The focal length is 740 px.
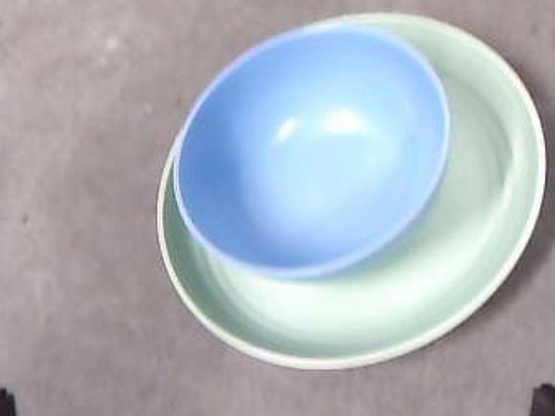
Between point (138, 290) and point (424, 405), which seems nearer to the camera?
point (424, 405)

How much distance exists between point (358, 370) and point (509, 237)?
0.094m

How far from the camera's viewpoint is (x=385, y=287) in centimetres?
36.8

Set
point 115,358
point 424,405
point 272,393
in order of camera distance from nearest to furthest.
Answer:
point 424,405 → point 272,393 → point 115,358

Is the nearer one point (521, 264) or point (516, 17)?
point (521, 264)

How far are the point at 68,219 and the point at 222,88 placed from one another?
0.443ft

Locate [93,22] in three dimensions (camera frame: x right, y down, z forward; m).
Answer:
(-0.128, -0.129, 0.523)

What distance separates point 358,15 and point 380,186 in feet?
0.334

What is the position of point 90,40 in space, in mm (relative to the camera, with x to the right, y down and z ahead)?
(-128, -115, 516)

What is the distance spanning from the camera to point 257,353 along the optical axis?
35.5 centimetres

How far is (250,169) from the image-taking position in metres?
0.412

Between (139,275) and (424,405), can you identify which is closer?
(424,405)

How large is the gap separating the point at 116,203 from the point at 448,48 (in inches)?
8.24

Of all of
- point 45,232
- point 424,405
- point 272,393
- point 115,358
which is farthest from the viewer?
point 45,232

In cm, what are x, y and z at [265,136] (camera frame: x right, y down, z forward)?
(-0.7, -4.0, 42.0)

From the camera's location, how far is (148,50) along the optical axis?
0.493 meters

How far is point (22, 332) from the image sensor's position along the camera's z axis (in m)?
0.429

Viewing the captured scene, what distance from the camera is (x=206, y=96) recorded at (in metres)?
0.389

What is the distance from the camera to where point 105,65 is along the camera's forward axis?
50.0cm

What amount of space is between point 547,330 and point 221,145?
18.7 centimetres

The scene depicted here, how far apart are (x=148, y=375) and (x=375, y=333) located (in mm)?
123

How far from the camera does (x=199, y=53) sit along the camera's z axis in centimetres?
47.8

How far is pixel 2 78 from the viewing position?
20.82 inches
